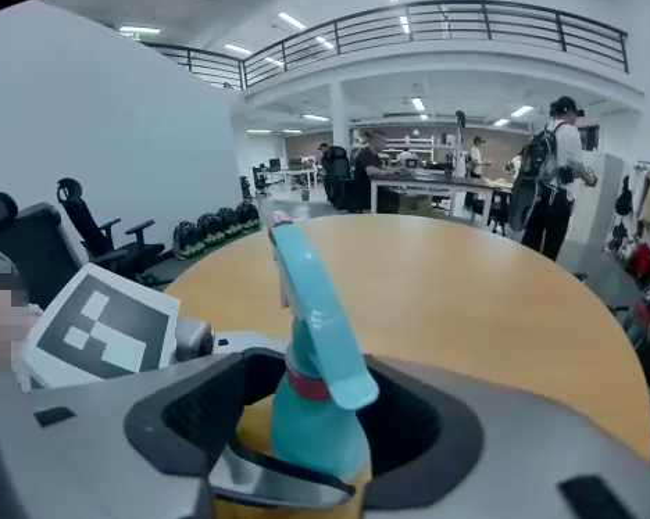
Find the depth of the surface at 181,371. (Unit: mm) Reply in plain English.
The depth of the surface at 181,371 is 70 mm.
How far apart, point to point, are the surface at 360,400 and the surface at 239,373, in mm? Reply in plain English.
The surface at 360,400 and the surface at 239,373 sit about 62 mm from each other.
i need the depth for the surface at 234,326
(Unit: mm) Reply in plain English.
The distance from the camera to the surface at 234,326 comes out to 305 mm.
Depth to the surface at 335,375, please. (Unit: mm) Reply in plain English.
The depth at the surface at 335,375 is 71 mm.
